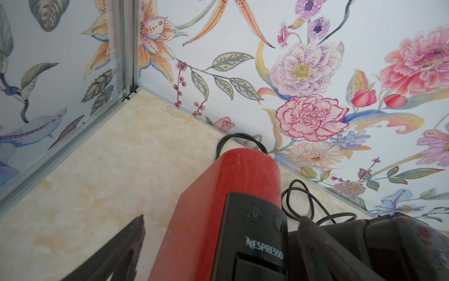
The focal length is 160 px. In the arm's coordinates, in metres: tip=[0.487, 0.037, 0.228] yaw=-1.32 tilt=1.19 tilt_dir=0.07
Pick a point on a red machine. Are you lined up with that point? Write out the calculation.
Red machine: at (244, 171)
Where the gripper would land if lowered straight down: (196, 239)
Gap right in the image ≈ 0.033 m
Gap up in the image ≈ 0.053 m
Image right, in the arm's axes = (cos(yaw), sin(yaw)) = (cos(-1.32), sin(-1.32)) = (0.248, -0.969)
Image up, in the arm's axes = (-sin(yaw), cos(yaw)) = (0.969, 0.248)
Move = gap right * image right + gap up * image up = 0.033 * (0.248, -0.969) + 0.053 * (0.969, 0.248) = (0.060, -0.019) m
Goal = tip + move = (0.487, 0.037) + (0.060, -0.019) = (0.547, 0.018) m
Distance to move = sqrt(0.060^2 + (-0.019)^2) = 0.063 m
Lined up (within 0.02 m)? 0.063 >= 0.02, so no
